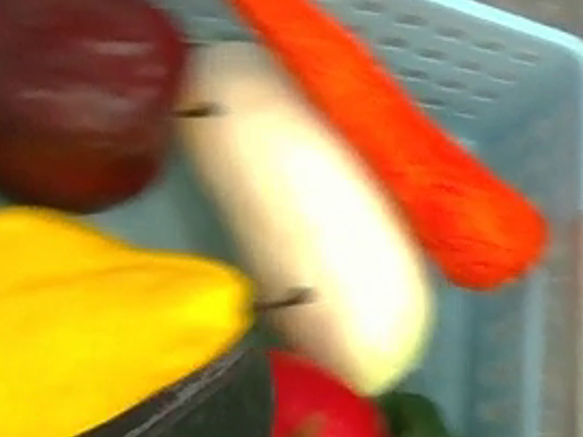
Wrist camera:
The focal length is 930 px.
Depth of the spot at (579, 151) from the viewer in cm? Roughly 31cm.
what depth is the spot at (395, 133) at
Measure in cm. The depth is 30cm.
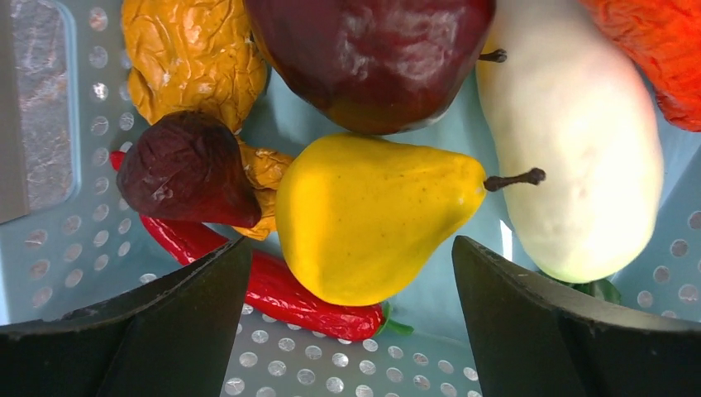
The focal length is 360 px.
Depth of the spot at (265, 238) from the viewer in cm? Roughly 21cm.
what depth is the spot at (240, 365) at
Measure in cm. The depth is 17cm.
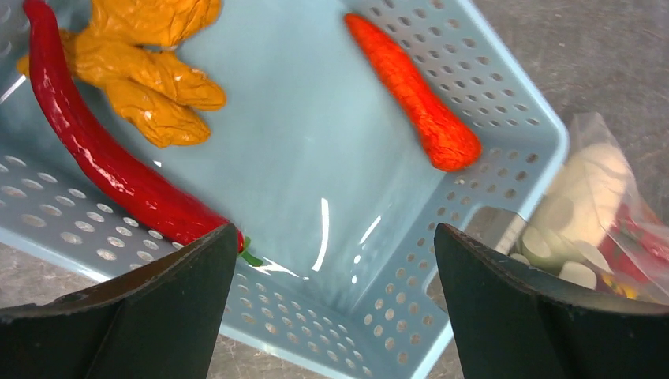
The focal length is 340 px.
Depth of the spot at (466, 88) from the viewer in cm? Roughly 24cm.
what depth is the spot at (381, 82) at
Measure in cm. The depth is 26cm.
